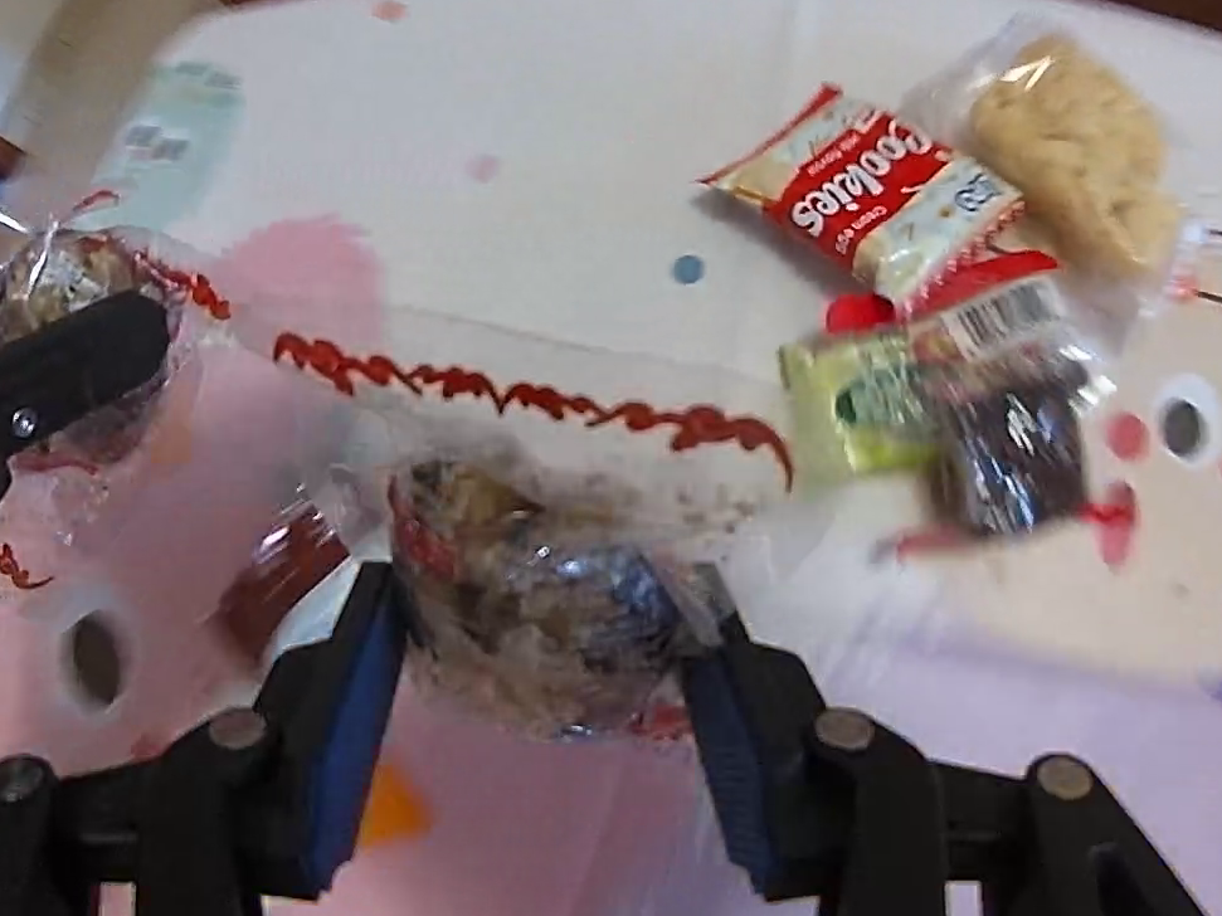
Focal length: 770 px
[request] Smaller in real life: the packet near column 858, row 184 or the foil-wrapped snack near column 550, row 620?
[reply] foil-wrapped snack
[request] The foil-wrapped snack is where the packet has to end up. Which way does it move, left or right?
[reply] left
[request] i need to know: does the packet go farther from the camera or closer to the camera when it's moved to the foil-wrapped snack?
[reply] closer
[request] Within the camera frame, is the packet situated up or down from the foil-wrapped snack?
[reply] up
